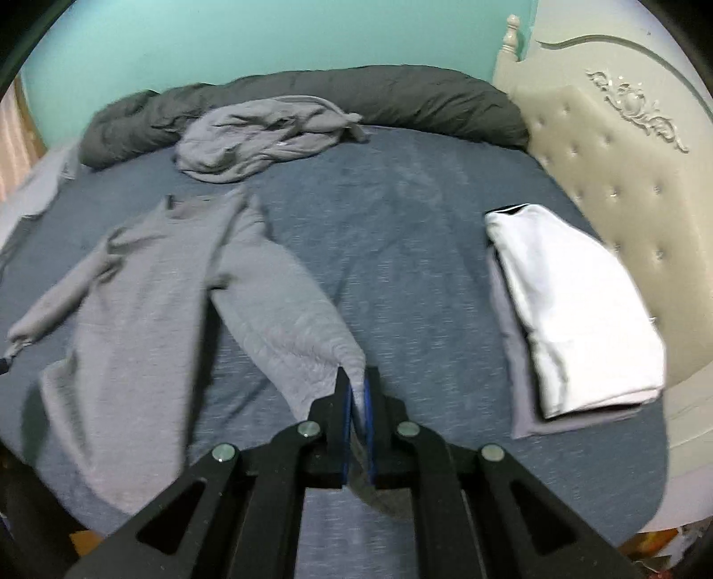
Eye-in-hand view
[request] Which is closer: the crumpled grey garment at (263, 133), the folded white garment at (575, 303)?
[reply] the folded white garment
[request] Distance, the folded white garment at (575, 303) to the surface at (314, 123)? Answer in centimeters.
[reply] 73.1 cm
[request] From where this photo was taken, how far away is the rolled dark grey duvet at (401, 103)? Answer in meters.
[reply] 0.646 m
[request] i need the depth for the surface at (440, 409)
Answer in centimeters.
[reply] 30.7 cm
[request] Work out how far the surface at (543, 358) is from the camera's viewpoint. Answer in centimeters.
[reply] 24.4 cm
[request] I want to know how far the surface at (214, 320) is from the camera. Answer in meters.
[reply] 0.356 m
